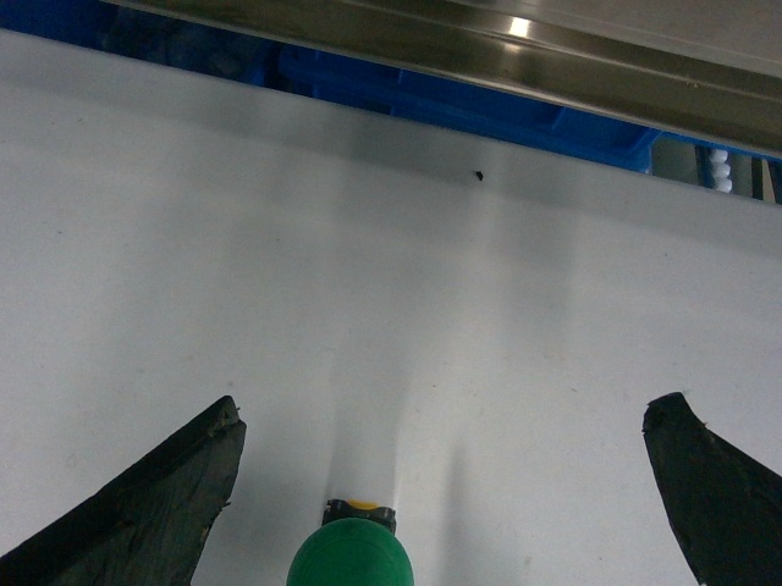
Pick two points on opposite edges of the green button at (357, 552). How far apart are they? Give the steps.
Physical size ≈ 3.3 cm
Endpoints: (297, 552), (406, 552)
Size in the image = 406 − 297 = 109 px
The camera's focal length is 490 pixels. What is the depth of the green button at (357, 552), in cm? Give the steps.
Depth = focal length × physical size ÷ size in the image = 490 × 3.3 ÷ 109 = 14.8 cm
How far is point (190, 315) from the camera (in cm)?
23.8
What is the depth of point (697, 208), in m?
0.279
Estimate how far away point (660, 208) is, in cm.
27.7
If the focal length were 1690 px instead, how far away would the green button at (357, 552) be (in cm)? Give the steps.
Depth = focal length × physical size ÷ size in the image = 1690 × 3.3 ÷ 109 = 51.2 cm
